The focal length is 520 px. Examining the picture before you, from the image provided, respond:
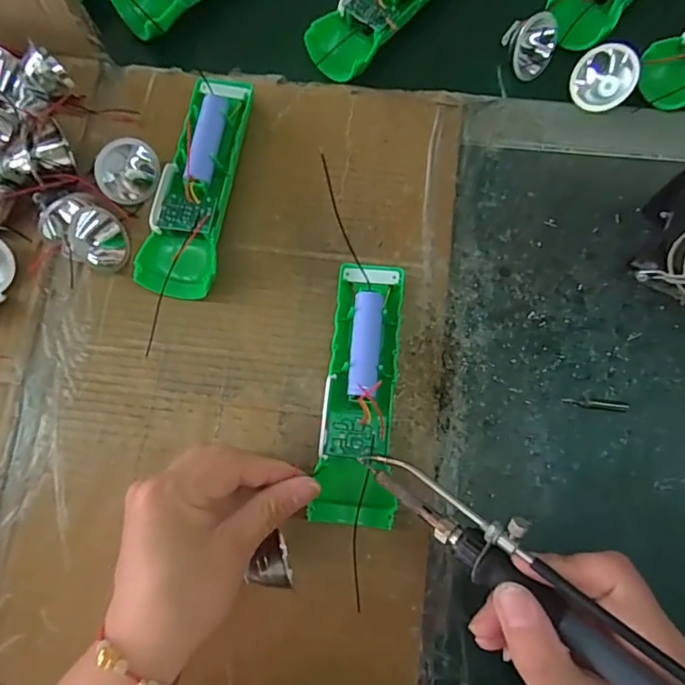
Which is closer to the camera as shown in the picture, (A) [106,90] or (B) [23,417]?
(B) [23,417]

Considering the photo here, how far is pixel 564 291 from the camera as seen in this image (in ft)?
1.124

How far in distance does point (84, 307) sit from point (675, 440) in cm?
38.9

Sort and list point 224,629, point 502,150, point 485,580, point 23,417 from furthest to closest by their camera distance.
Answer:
point 502,150, point 23,417, point 224,629, point 485,580

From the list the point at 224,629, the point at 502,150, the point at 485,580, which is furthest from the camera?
the point at 502,150

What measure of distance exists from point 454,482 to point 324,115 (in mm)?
264

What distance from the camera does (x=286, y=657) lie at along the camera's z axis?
0.993ft

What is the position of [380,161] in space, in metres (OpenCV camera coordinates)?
(0.027, -0.126, 0.358)

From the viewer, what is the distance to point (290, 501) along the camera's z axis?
265 millimetres

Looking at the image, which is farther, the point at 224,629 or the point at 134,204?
the point at 134,204

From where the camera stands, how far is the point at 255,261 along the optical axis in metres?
0.352

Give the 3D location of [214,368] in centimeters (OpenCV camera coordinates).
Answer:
(-8.4, 1.7, 33.7)

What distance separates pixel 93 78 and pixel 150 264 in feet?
0.513

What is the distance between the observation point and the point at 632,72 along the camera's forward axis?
336 millimetres

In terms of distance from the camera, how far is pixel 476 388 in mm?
336

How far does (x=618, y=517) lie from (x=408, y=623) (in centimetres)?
14.5

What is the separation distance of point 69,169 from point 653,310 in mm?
390

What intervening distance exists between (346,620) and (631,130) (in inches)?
14.47

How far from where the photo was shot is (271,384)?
0.335m

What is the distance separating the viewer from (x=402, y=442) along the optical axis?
0.325 m

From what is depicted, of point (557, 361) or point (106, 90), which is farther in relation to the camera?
point (106, 90)

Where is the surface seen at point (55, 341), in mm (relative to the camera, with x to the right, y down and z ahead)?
(-188, -1, 339)

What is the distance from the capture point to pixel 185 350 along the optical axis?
13.40 inches
